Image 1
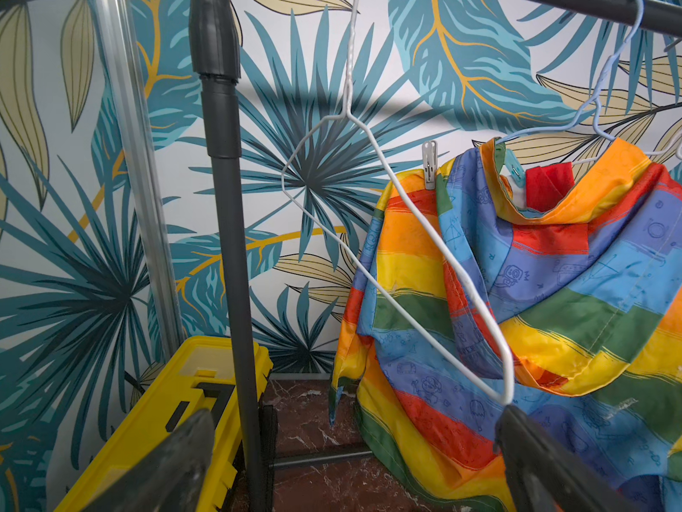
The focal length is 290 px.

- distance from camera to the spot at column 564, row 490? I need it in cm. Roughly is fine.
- 6 cm.
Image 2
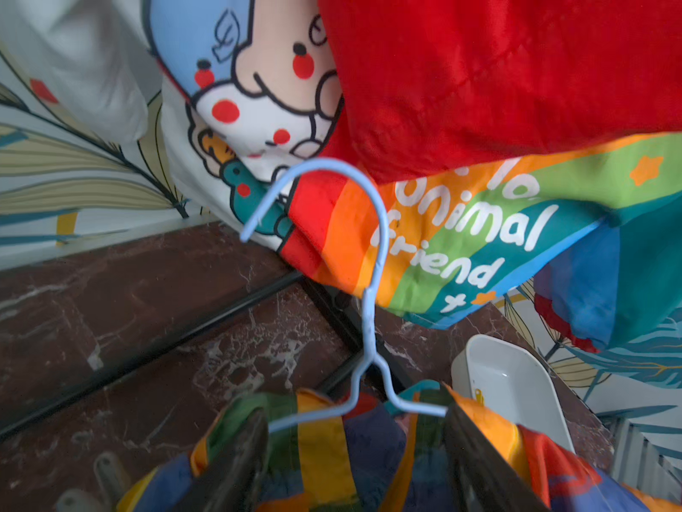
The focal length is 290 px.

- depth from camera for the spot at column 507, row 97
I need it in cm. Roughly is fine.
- 9 cm.
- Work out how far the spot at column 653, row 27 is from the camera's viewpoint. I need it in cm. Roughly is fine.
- 6 cm.
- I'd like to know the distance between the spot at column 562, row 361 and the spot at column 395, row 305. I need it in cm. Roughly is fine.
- 59 cm.
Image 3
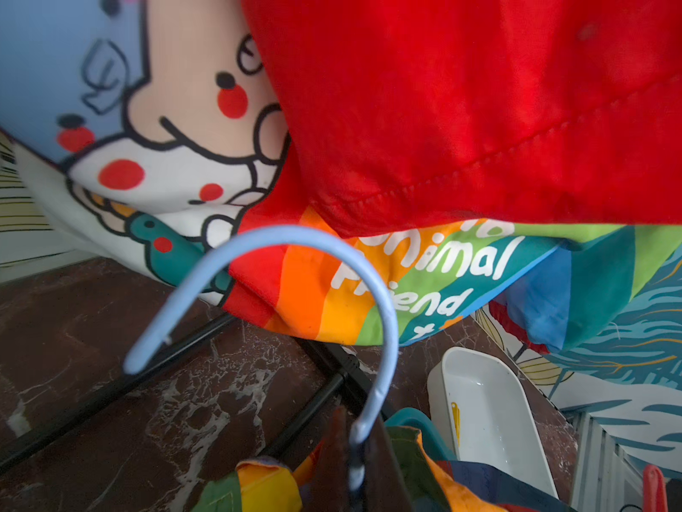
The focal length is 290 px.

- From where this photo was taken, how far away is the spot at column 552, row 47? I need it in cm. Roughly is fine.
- 6 cm.
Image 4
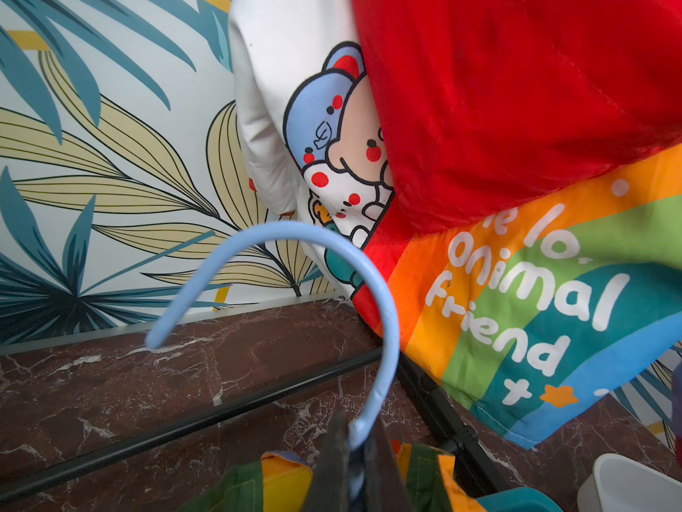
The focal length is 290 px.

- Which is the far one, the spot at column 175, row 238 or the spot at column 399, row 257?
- The spot at column 175, row 238.
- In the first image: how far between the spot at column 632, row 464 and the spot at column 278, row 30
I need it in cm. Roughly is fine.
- 73 cm.
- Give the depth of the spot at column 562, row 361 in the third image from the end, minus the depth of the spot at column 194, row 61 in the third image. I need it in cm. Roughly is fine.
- 53 cm.
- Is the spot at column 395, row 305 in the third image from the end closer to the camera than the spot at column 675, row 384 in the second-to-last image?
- Yes.
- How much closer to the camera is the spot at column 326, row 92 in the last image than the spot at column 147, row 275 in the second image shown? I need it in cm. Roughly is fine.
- 23 cm.
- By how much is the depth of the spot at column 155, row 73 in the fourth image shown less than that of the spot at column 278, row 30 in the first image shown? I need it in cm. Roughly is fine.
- 12 cm.
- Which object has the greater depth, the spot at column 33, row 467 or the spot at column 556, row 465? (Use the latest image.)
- The spot at column 556, row 465.
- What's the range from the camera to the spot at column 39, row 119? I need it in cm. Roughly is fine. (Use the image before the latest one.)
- 8 cm.
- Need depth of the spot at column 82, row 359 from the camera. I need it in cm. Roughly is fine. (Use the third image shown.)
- 34 cm.
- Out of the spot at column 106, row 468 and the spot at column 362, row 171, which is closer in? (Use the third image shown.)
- The spot at column 362, row 171.
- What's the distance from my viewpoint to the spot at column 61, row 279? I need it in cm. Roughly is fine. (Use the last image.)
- 45 cm.
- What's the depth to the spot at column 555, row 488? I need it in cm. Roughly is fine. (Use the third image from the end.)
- 12 cm.
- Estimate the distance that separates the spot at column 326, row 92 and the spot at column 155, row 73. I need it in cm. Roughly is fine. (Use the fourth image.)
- 30 cm.
